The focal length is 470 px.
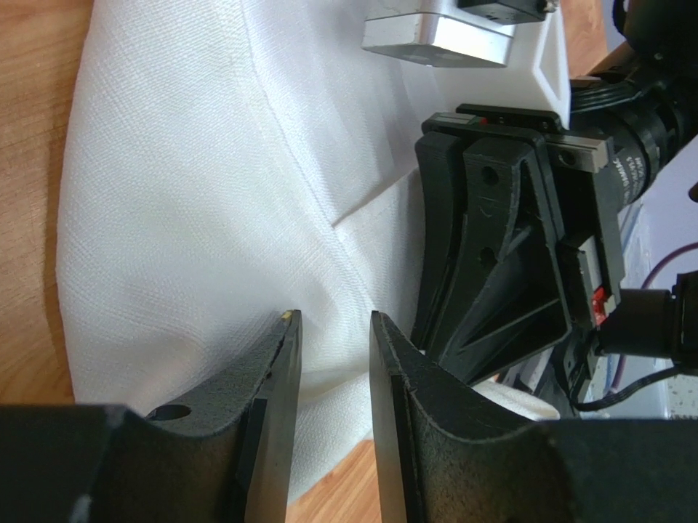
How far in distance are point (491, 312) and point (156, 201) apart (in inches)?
5.59

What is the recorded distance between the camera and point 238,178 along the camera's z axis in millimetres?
156

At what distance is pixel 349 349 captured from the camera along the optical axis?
18.5 centimetres

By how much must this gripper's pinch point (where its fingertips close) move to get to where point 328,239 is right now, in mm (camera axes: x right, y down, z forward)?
(-4, -29, 35)

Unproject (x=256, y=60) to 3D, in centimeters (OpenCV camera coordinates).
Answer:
(-3.2, -7.0, 16.4)

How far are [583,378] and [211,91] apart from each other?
0.41 meters

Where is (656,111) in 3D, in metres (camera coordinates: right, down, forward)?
(0.130, -0.064, 0.202)

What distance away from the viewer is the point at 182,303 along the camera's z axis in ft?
0.46

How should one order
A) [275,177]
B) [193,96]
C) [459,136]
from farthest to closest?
1. [459,136]
2. [275,177]
3. [193,96]

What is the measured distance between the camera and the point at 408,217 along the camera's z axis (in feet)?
0.72

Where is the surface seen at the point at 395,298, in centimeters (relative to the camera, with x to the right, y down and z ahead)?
(2.1, 1.7, 21.4)

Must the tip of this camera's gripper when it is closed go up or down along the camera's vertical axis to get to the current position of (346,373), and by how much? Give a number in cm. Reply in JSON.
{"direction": "down", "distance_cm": 2.3}

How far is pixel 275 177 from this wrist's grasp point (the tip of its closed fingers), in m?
0.06

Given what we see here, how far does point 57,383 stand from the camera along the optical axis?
0.12 m

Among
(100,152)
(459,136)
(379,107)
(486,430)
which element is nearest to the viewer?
(486,430)

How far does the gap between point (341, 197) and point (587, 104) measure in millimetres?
107

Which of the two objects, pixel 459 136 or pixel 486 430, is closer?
pixel 486 430

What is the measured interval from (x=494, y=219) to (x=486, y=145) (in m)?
0.03

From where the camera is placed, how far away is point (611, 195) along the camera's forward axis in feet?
0.59

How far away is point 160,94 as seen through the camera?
13.6 centimetres

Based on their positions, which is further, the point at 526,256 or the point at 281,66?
the point at 526,256

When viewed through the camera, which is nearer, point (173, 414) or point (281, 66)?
point (173, 414)

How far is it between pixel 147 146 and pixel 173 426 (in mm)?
93

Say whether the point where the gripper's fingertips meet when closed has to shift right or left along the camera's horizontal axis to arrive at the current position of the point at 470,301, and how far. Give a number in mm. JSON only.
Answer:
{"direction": "right", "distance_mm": 53}

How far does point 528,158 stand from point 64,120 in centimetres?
14.3

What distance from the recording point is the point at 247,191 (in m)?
0.16

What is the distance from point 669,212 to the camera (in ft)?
2.18
